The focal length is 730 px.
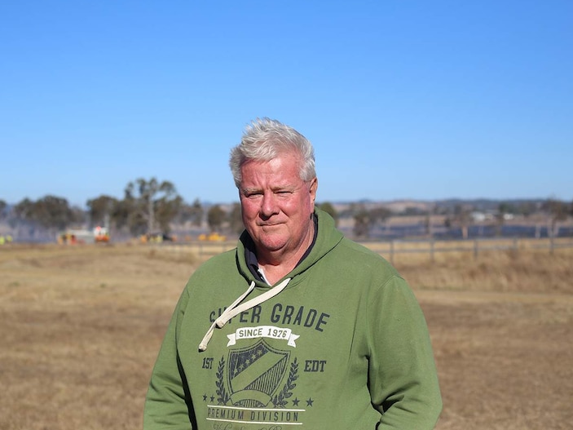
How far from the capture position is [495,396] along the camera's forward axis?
352 inches

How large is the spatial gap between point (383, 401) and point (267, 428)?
1.29 feet

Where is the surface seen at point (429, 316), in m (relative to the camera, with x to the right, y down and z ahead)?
(3.36, 2.38, 17.23)

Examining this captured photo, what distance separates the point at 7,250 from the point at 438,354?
46069 millimetres

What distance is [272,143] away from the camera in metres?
2.48

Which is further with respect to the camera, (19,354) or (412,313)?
(19,354)

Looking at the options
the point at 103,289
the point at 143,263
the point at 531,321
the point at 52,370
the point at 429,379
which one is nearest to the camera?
the point at 429,379

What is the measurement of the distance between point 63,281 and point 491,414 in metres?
20.6

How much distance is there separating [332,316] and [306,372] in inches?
7.7

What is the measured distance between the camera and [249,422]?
7.81 ft

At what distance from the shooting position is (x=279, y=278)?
2.57 m

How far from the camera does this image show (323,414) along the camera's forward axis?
7.68ft

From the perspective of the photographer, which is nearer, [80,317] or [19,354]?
[19,354]

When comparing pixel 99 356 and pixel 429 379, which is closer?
pixel 429 379

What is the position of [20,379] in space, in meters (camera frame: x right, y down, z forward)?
(-3.26, 2.02, 8.90)

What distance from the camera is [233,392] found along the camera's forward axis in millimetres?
2424

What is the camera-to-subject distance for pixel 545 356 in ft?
37.6

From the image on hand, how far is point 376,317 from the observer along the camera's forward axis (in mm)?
2368

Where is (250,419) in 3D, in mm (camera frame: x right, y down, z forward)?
(-117, 668, 2381)

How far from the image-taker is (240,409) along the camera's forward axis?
94.5 inches

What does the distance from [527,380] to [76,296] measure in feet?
47.0

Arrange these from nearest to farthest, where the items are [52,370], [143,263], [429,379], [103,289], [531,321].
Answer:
[429,379] → [52,370] → [531,321] → [103,289] → [143,263]

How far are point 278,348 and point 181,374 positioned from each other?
0.50 m
